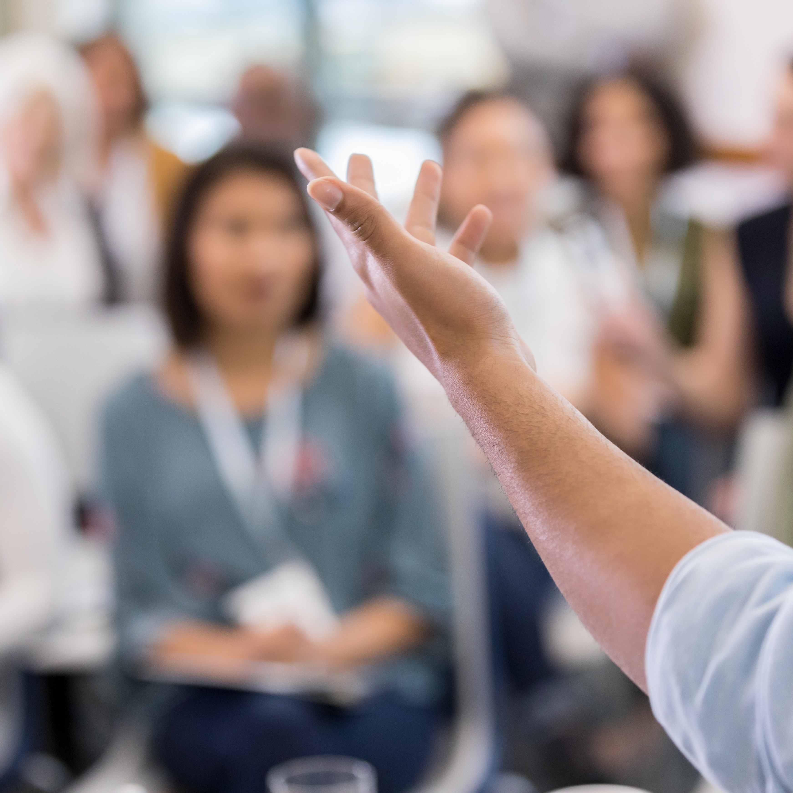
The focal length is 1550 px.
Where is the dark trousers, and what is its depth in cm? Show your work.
Location: (516, 605)
Edge pixels: (507, 521), (525, 691)
Apparent span = sqrt((525 - 507)^2 + (691 - 521)^2) = 171 px
True span: about 23.2 cm
Depth = focal length * true span / apparent span = 1550 * 23.2 / 171 = 210.3 cm
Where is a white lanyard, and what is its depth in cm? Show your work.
Location: (239, 450)
Edge pixels: (205, 351), (272, 562)
Apparent span = sqrt((272 - 205)^2 + (562 - 351)^2) = 221 px
True span: about 28.6 cm
Depth = focal length * true span / apparent span = 1550 * 28.6 / 221 = 200.6 cm
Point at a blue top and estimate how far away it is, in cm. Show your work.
Location: (322, 515)
Edge pixels: (103, 489), (442, 536)
Apparent span = sqrt((442 - 103)^2 + (536 - 489)^2) = 342 px
True span: about 43.3 cm
Depth = focal length * true span / apparent span = 1550 * 43.3 / 342 = 196.2 cm
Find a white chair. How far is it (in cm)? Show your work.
Location: (74, 416)
Edge pixels: (77, 669), (80, 315)
Apparent span = sqrt((80 - 77)^2 + (669 - 315)^2) = 354 px
True span: about 55.0 cm
Depth = focal length * true span / apparent span = 1550 * 55.0 / 354 = 240.8 cm
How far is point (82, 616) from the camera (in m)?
2.20
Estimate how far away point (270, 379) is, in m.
2.06
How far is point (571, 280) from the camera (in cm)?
255.8
